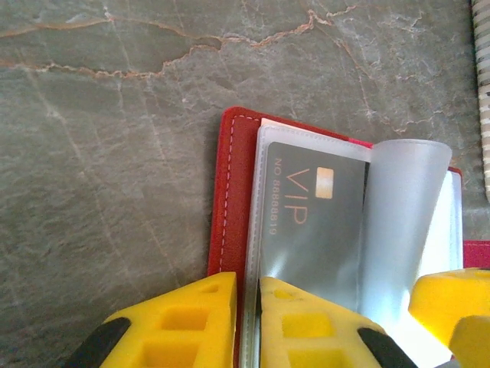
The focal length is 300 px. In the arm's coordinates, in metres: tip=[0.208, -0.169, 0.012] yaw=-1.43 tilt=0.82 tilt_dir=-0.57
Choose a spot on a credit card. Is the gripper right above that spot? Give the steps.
Credit card: pixel (306, 222)
Where the gripper would land: (244, 296)
Offset right in the image ≈ 0.023 m
Offset up in the image ≈ 0.023 m
Image right, in the arm's axes = (cos(yaw), sin(yaw)) = (cos(-1.43), sin(-1.43)) = (0.140, -0.990)
Image up, in the arm's axes = (-sin(yaw), cos(yaw)) = (0.990, 0.140)
Move = offset right × image right + offset up × image up = 0.023 × (0.140, -0.990) + 0.023 × (0.990, 0.140) = (0.026, -0.020) m
New position = tip + move = (0.208, -0.169) + (0.026, -0.020) = (0.234, -0.189) m
Distance to move = √(0.026² + (-0.020)²) = 0.033 m
Lined up (within 0.02 m)? 0.033 ≥ 0.02, so no
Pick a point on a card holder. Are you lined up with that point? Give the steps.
Card holder: pixel (230, 199)
Where the gripper would land: (244, 296)
Offset right in the image ≈ -0.005 m
Offset up in the image ≈ 0.030 m
Image right, in the arm's axes = (cos(yaw), sin(yaw)) = (cos(-1.43), sin(-1.43)) = (0.140, -0.990)
Image up, in the arm's axes = (-sin(yaw), cos(yaw)) = (0.990, 0.140)
Move = offset right × image right + offset up × image up = -0.005 × (0.140, -0.990) + 0.030 × (0.990, 0.140) = (0.029, 0.009) m
New position = tip + move = (0.208, -0.169) + (0.029, 0.009) = (0.237, -0.160) m
Distance to move = √(0.029² + 0.009²) = 0.030 m
Lined up (within 0.02 m)? 0.030 ≥ 0.02, so no
